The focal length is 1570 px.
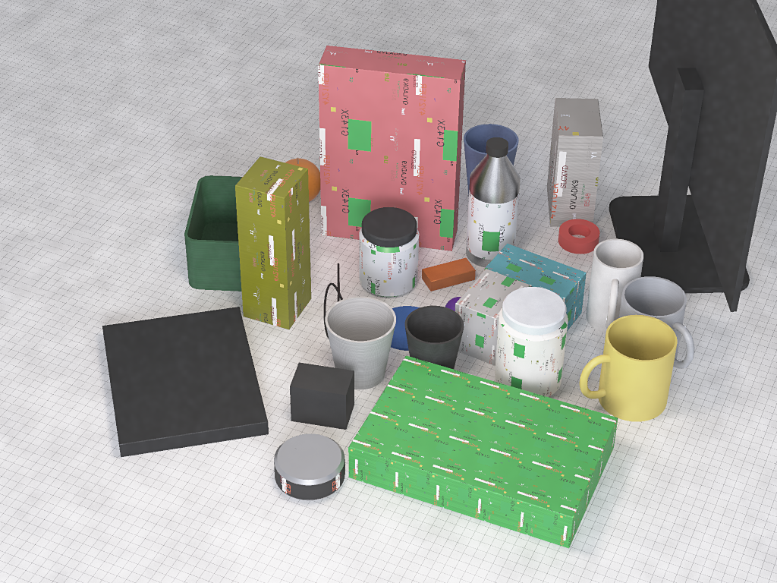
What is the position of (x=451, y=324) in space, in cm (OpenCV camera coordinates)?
(8.1, 4.3, 202.0)

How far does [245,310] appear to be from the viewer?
83.22 inches

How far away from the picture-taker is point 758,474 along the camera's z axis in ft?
6.260

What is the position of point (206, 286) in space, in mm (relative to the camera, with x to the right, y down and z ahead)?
(-252, -7, 2163)

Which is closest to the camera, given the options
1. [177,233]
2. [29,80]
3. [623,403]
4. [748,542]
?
[748,542]

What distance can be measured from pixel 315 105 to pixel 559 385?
2.452ft

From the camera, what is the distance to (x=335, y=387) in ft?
6.337

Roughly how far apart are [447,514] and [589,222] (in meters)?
0.591

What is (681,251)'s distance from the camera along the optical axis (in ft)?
7.313

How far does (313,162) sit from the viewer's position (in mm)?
2406

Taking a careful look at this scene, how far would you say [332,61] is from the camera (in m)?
2.090

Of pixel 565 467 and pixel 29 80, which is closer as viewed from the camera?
pixel 565 467

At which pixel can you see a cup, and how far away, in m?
(361, 327), 2.037 m

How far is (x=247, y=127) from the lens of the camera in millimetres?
2476

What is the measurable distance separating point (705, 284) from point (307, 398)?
60.5 cm

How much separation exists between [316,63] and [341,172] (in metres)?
0.494

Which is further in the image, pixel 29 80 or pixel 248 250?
pixel 29 80

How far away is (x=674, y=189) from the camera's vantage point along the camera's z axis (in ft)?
7.080
